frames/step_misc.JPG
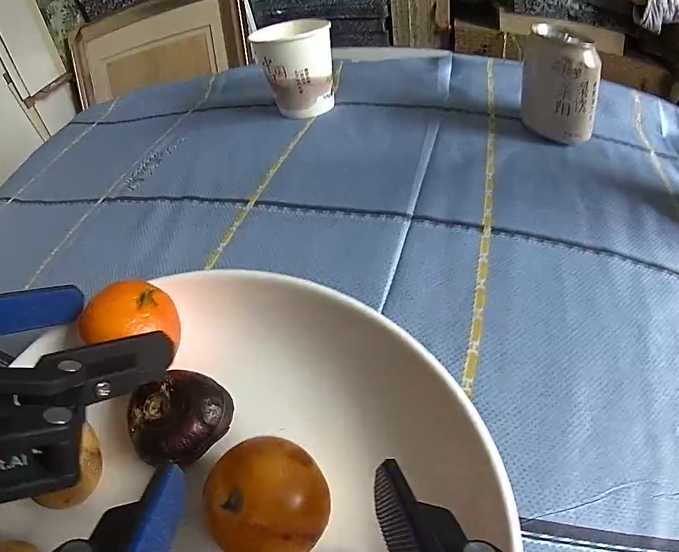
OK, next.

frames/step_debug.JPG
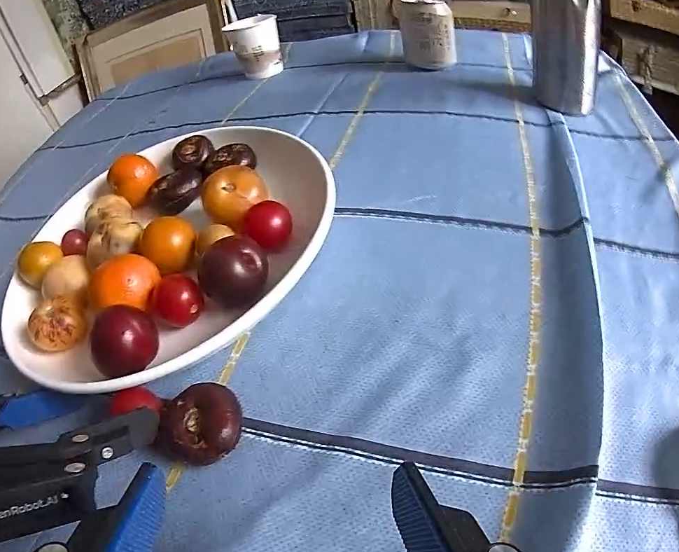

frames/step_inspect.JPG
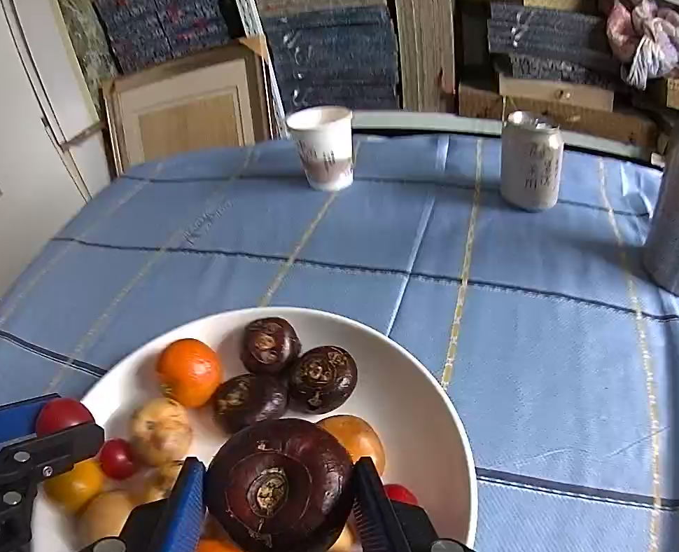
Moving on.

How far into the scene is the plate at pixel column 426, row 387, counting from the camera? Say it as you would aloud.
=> nine inches
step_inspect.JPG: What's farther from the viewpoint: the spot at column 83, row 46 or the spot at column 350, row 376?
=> the spot at column 83, row 46
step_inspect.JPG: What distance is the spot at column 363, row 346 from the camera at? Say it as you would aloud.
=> eleven inches
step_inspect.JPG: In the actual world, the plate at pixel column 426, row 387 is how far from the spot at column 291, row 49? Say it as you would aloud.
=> fifty-one inches
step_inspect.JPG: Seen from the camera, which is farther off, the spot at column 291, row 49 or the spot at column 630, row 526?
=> the spot at column 291, row 49
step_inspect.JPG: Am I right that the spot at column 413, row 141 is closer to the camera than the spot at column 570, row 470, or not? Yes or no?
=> no
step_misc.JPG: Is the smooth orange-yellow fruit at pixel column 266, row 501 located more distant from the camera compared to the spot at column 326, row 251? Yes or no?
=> no
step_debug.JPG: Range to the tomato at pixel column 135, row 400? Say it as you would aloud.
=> eight inches
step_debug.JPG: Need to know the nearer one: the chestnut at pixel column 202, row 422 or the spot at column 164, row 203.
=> the chestnut at pixel column 202, row 422
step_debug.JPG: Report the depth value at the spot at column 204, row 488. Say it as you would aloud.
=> seven inches
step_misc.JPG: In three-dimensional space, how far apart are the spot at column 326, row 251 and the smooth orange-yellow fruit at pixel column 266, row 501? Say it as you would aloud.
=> seven inches
